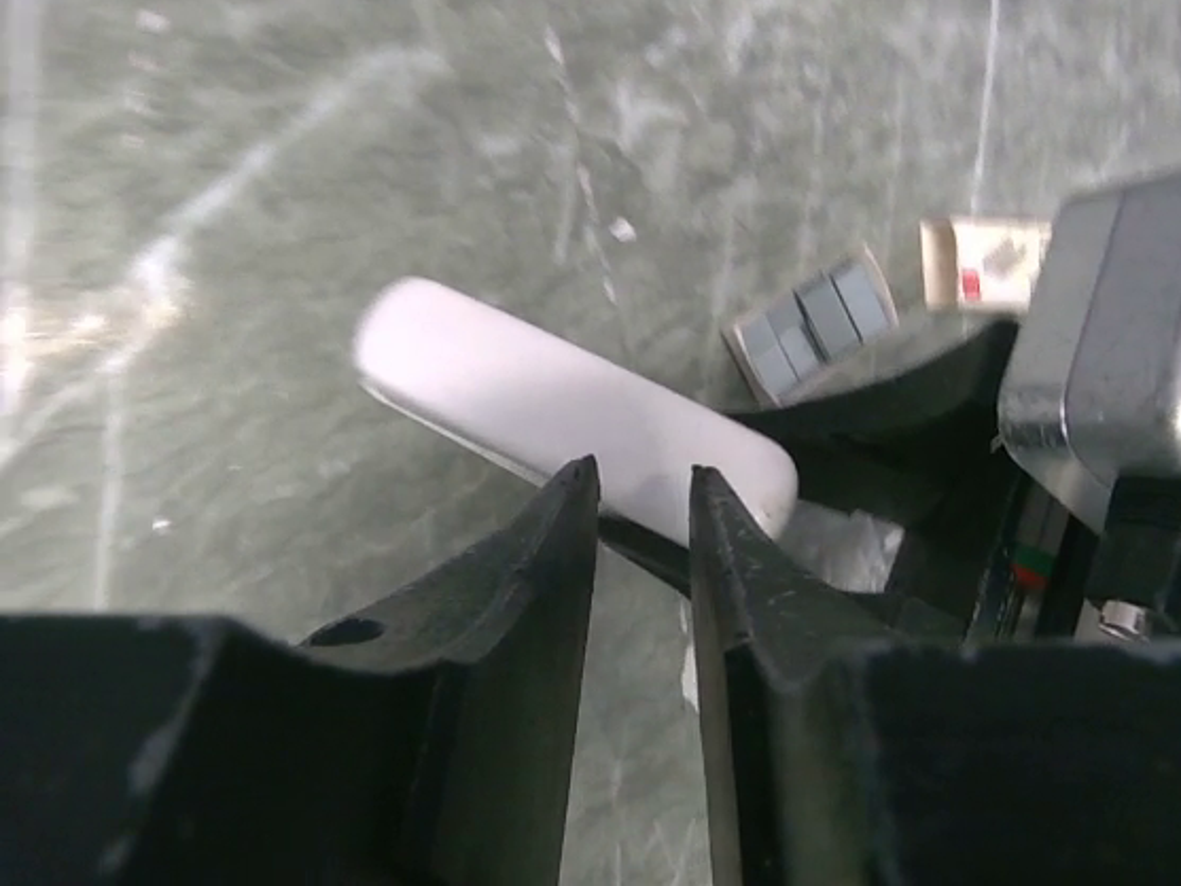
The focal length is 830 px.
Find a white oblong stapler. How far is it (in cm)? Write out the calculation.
Location: (531, 399)
Endpoints: (360, 322), (786, 523)
Size in pixels = sqrt((786 - 360)^2 + (523 - 322)^2) = 471 px
Real size ≈ 10.6 cm
Depth = focal length * real size / size in pixels = 830 * 10.6 / 471 = 18.7 cm
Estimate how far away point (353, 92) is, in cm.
21.6
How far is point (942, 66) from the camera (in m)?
0.310
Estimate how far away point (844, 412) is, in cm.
19.1
